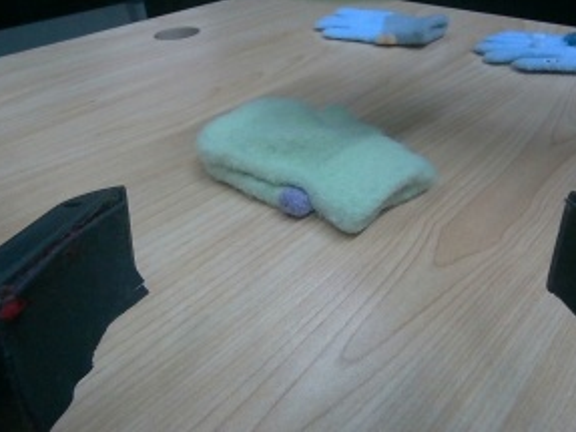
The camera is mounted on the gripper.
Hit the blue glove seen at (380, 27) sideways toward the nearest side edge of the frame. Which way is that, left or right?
right
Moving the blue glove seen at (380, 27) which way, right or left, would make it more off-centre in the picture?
right
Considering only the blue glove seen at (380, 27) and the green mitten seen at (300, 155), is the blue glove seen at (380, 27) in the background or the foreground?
the background
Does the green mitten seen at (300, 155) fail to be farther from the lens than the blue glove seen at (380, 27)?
yes
